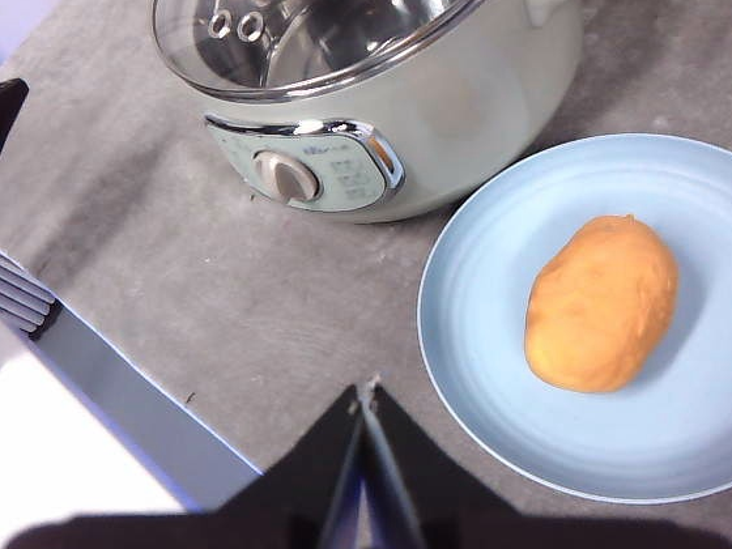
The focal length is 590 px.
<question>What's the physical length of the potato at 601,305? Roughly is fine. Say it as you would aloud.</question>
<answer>Eighty-seven millimetres.</answer>
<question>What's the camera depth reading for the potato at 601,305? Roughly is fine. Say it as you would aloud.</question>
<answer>Two hundred sixty-four millimetres.</answer>
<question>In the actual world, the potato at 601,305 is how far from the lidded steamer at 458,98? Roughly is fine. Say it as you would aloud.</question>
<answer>One hundred twenty-four millimetres.</answer>
